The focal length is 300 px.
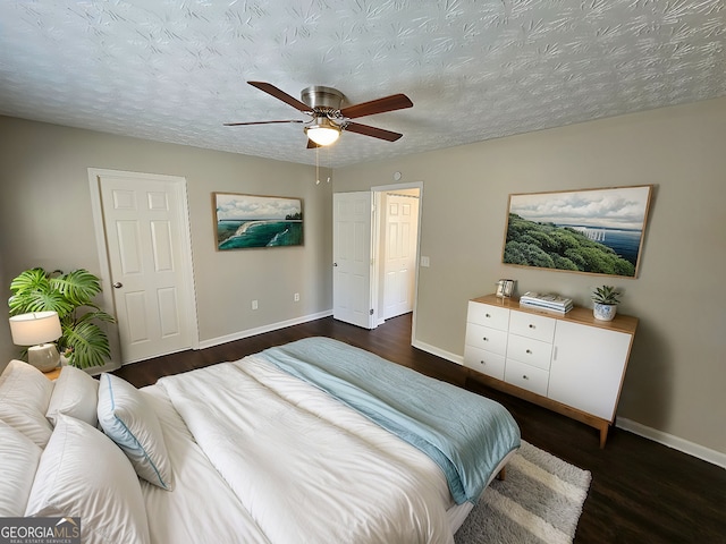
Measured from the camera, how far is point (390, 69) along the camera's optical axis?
1.62 m

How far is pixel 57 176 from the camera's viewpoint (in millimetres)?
2660

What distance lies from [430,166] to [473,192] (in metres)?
0.62

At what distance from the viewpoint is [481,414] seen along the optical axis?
158cm

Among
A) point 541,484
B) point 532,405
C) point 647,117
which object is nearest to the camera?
point 541,484

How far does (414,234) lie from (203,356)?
11.5 ft

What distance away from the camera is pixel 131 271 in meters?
3.17

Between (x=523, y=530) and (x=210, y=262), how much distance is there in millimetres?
3692

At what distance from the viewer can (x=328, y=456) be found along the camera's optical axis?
125 centimetres

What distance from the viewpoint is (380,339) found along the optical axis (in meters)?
4.11

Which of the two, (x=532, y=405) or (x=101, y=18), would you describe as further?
(x=532, y=405)

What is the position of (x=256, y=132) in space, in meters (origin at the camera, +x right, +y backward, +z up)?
(-0.96, -2.74, 1.27)

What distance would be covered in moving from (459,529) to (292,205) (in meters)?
3.84

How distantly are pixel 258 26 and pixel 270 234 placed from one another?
2.98 meters

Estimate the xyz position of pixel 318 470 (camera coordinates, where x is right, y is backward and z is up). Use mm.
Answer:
(-173, -1168, -770)

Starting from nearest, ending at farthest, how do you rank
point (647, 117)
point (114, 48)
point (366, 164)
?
point (114, 48) < point (647, 117) < point (366, 164)

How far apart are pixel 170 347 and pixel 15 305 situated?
142cm

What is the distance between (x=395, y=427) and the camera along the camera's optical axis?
57.1 inches

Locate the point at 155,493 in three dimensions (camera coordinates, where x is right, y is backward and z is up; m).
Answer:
(-0.77, -1.12, -0.82)

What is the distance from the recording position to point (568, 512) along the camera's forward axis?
164cm

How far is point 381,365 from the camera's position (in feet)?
6.76

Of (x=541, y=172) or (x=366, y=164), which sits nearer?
(x=541, y=172)
